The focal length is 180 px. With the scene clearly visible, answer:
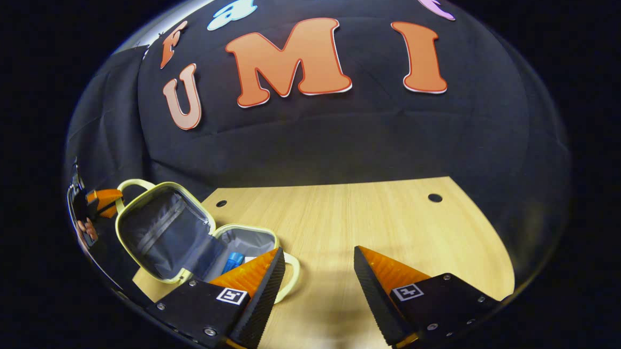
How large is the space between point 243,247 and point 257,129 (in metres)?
0.41

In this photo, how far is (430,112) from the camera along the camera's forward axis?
392 mm

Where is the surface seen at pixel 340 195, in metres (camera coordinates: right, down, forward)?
(0.102, 0.082, 0.570)

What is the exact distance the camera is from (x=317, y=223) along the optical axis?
0.48m

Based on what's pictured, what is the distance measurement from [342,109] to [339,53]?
18.7 cm

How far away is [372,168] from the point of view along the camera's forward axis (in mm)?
561

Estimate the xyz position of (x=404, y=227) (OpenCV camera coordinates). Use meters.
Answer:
(0.255, 0.162, 0.394)

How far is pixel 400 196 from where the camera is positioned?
511 millimetres

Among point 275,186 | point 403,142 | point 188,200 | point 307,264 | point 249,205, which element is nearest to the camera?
point 307,264

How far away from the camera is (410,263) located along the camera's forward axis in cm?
29.2

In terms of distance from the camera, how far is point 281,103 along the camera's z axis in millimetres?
459

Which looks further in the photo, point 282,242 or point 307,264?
point 282,242

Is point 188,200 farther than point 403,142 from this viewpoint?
No

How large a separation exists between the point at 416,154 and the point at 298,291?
0.56 meters

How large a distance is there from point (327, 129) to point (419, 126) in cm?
29.0

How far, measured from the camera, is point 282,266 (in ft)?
0.43

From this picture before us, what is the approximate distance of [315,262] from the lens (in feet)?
1.16
